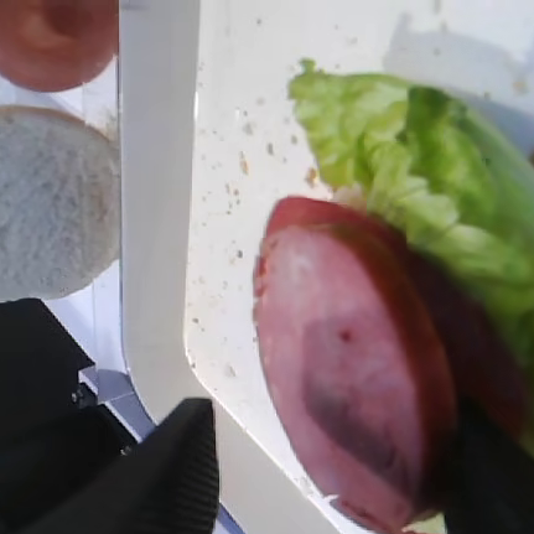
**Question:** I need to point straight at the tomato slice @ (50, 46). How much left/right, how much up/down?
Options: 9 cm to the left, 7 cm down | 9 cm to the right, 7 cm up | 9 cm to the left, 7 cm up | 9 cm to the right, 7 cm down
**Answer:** 9 cm to the left, 7 cm up

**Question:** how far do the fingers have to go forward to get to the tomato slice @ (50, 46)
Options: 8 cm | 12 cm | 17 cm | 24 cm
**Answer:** 12 cm

